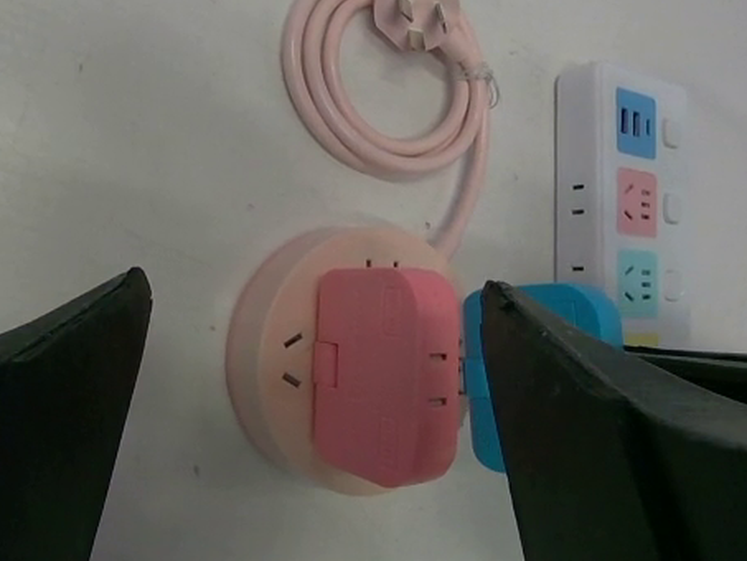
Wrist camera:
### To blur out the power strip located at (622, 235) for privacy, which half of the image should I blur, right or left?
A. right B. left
A

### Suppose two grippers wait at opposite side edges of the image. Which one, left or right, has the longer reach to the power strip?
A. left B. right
A

